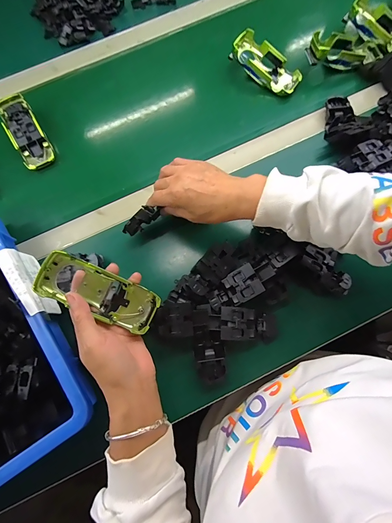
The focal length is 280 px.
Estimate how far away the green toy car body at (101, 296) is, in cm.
32.4
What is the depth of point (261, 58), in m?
0.486
